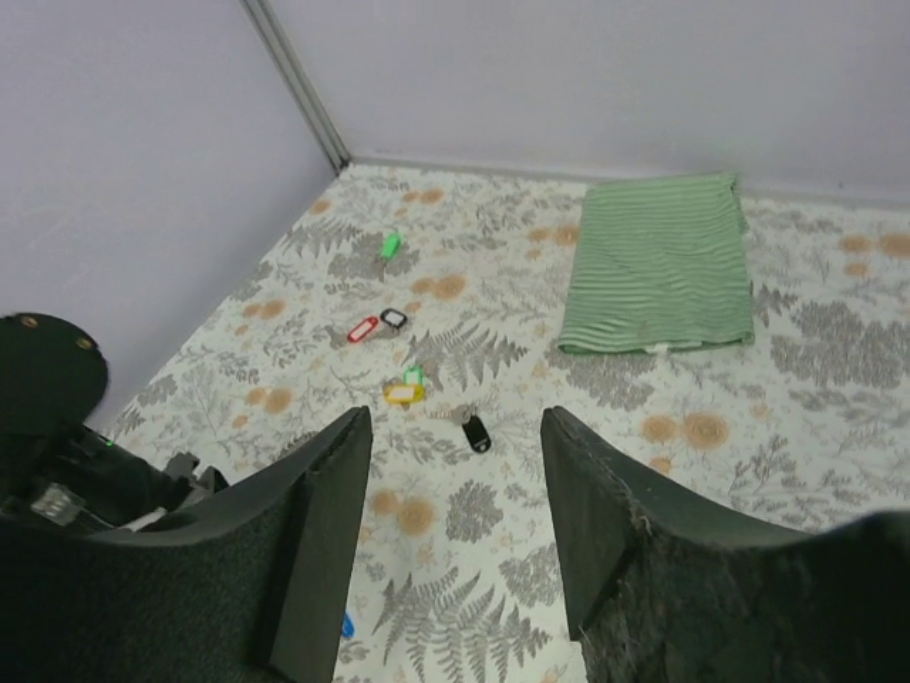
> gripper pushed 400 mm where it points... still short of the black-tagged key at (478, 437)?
no
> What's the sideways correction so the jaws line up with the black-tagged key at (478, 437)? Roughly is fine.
19 mm to the right
